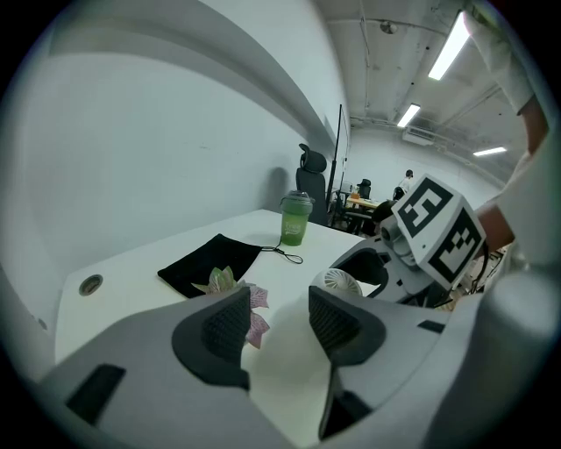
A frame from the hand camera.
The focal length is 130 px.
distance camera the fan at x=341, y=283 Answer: 16.4 cm
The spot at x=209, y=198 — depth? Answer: 52.4 cm
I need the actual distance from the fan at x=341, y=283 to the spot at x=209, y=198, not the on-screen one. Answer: 56.4 cm
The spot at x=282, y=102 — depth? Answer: 74.2 cm
